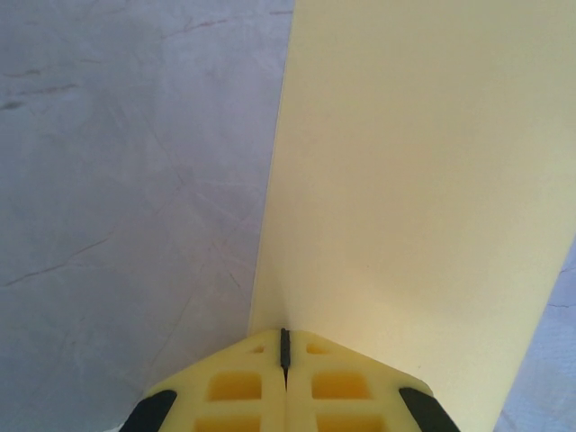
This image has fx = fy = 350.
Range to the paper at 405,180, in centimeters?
9.8
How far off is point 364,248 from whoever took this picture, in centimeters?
9.8
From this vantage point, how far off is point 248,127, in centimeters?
7.1
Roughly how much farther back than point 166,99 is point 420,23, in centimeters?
2.1
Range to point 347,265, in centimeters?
9.7
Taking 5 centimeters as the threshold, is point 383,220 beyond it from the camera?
yes
